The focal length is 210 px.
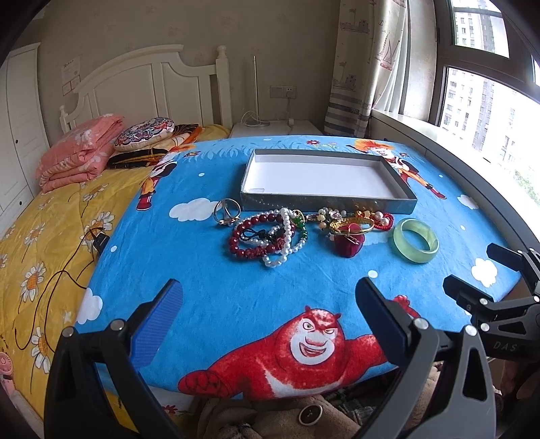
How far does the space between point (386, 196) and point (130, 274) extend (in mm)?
428

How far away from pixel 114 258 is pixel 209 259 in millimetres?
155

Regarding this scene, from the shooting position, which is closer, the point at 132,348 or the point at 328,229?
the point at 132,348

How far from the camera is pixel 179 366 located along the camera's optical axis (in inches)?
5.79

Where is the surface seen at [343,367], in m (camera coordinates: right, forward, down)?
(0.067, 0.146, 0.131)

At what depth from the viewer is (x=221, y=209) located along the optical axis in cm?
31.7

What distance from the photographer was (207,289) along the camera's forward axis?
21.4cm

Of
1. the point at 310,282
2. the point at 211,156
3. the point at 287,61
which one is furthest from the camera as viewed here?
the point at 287,61

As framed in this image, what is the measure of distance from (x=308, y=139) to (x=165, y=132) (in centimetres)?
77.7

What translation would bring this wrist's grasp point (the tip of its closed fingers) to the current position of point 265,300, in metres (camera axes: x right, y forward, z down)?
(-0.004, 0.074, 0.046)

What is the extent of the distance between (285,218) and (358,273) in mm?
108

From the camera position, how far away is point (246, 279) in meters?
0.225

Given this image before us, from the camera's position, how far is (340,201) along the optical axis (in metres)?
0.290

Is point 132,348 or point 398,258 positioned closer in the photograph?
point 132,348

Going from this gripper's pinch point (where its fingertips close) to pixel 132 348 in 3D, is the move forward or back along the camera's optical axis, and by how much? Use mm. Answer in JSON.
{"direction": "back", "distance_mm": 77}

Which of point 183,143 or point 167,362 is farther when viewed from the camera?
point 183,143

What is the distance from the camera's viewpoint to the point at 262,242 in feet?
0.821

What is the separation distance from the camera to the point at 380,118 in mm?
758

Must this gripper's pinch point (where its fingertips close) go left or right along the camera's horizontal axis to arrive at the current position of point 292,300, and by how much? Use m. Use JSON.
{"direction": "right", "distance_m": 0.024}

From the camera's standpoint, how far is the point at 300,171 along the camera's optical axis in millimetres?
401

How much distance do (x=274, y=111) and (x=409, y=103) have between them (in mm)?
853

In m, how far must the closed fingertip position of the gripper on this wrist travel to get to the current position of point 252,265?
0.111

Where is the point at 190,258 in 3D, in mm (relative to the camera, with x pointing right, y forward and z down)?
(-99, 246, 46)

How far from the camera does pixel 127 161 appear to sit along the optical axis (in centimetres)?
86.6

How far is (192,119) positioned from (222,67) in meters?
0.406

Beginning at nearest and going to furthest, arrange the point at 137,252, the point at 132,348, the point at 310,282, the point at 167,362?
the point at 132,348
the point at 167,362
the point at 310,282
the point at 137,252

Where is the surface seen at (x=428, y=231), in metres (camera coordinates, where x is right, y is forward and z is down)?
(0.242, 0.250, 0.013)
